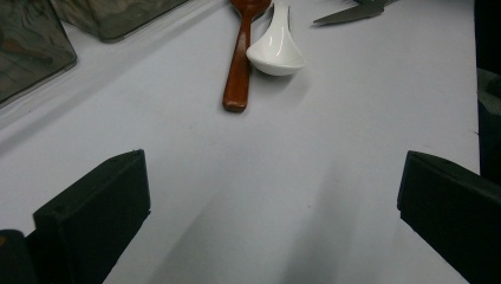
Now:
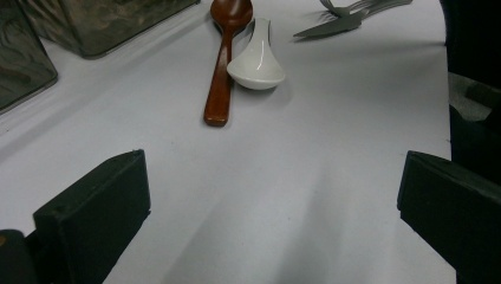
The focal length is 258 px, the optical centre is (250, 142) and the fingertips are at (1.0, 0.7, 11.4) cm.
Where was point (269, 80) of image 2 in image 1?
[290, 65]
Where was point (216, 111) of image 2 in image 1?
[235, 97]
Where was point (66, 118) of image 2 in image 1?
[86, 101]
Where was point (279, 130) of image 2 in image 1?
[299, 118]
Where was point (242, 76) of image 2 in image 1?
[262, 61]
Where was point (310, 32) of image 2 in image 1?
[331, 18]
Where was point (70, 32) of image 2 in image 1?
[89, 14]
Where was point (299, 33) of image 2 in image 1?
[320, 19]
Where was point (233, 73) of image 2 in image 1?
[252, 58]
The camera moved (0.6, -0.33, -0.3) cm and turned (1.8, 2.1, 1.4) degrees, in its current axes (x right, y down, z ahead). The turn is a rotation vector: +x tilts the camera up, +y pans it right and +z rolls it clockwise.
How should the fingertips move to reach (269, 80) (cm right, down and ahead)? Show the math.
Match in image 1: (290, 65)
Lens distortion: small
With the camera's turn undone = (290, 65) rotated by (-1.8, -2.1, -1.4) degrees = (278, 73)
Disparity in x = 278 - 269 = 9 px, too small to triangulate
Estimated depth: about 17.1 cm
Right of the camera = (x - centre x) * depth / focal length = (269 - 250) * 17.1 / 258 = 1.3 cm
Down from the camera = (y - centre y) * depth / focal length = (80 - 142) * 17.1 / 258 = -4.1 cm
From the fingertips = (right, down, depth) - fingertips = (1.3, -4.1, 17.1) - (1.0, 0.7, 11.4) = (0.3, -4.8, 5.7) cm
Would closing now pinch that exact spot? no
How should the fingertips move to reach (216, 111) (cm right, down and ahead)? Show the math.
Match in image 1: (235, 97)
Lens distortion: small
With the camera's turn undone = (235, 97) rotated by (-1.8, -2.1, -1.4) degrees = (225, 106)
Disparity in x = 225 - 216 = 9 px, too small to triangulate
Estimated depth: about 16.7 cm
Right of the camera = (x - centre x) * depth / focal length = (216 - 250) * 16.7 / 258 = -2.2 cm
Down from the camera = (y - centre y) * depth / focal length = (111 - 142) * 16.7 / 258 = -2.0 cm
From the fingertips = (right, down, depth) - fingertips = (-2.2, -2.0, 16.7) - (1.0, 0.7, 11.4) = (-3.2, -2.7, 5.3) cm
Would closing now pinch that exact spot? no
